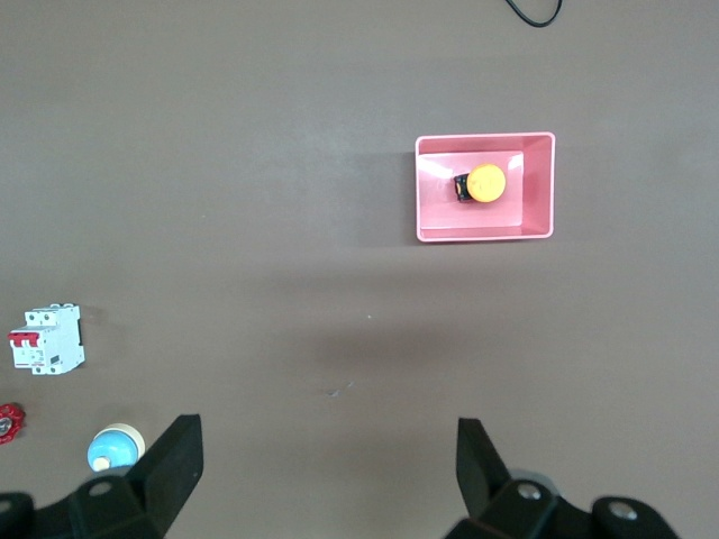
What's the depth to pixel <44, 186>? In inches, please. No need to be exact.
Answer:
21 inches
Distance between pixel <643, 425> and pixel <296, 338> please
In inches, please. No need to be exact.
Answer:
18 inches
Work out how far pixel <481, 45> is from the camera's viewpoint. In inches, please. No need to be exact.
Answer:
20 inches
Which is the more faraway one, pixel <489, 498> or pixel <57, 423>?
Answer:
pixel <57, 423>
